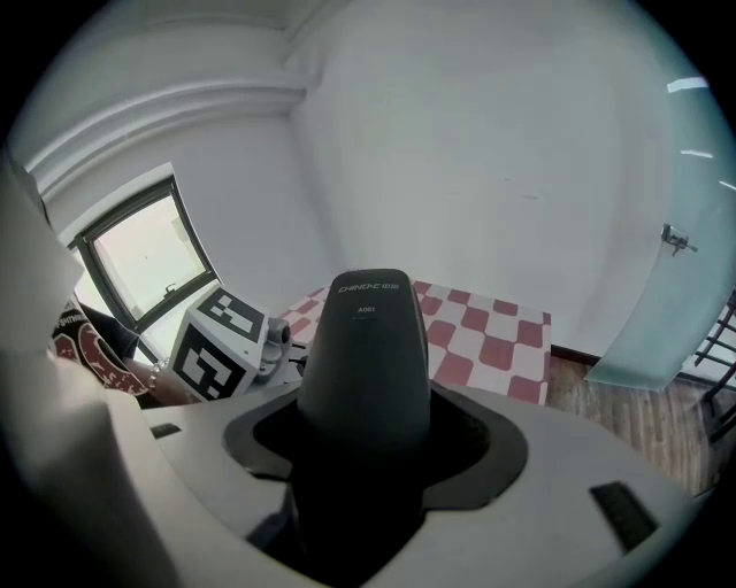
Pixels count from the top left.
In this image, which is closer: the handset at (367,345) or the spot at (301,332)?
=> It looks like the handset at (367,345) is nearer.
the depth at the spot at (222,380)?
=> I'd estimate 9.5 cm.
closer one? the spot at (276,186) / the spot at (235,201)
=> The spot at (235,201) sits closer.
Does the spot at (513,178) lie farther from the camera than the spot at (269,404)? (Y/N)
=> Y.
How much distance separates the camera from the spot at (415,249)?
=> The depth is 115.9 cm.
